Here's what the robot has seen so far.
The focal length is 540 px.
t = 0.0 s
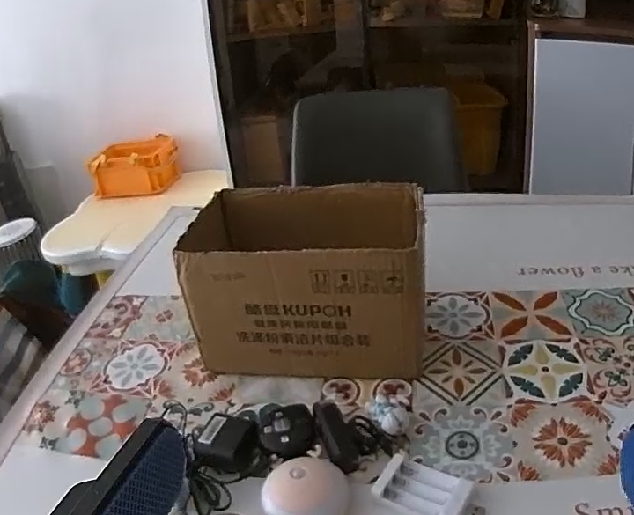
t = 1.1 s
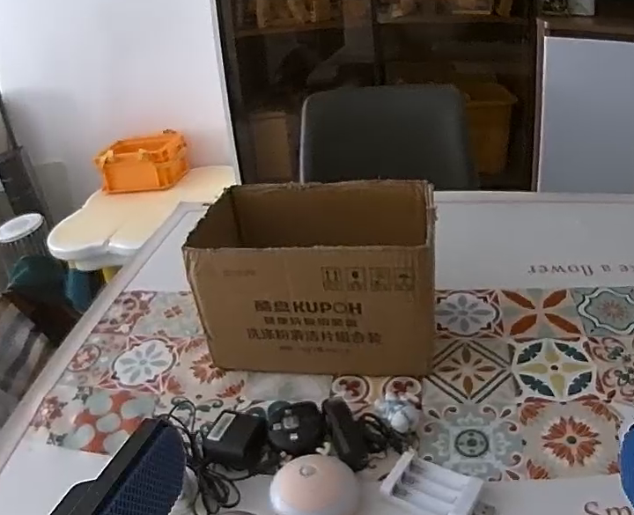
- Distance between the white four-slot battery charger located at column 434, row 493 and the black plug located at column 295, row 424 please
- 135 millimeters
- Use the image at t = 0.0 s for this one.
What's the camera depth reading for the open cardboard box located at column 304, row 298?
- 493 millimeters
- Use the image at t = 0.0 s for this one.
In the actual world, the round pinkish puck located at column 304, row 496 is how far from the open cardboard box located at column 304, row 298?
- 178 millimeters
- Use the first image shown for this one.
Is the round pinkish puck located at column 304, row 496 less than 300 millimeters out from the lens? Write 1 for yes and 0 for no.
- 0
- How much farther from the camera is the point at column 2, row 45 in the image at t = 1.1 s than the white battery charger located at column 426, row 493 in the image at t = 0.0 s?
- 1490 millimeters
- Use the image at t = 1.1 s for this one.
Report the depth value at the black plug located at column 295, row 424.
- 463 millimeters
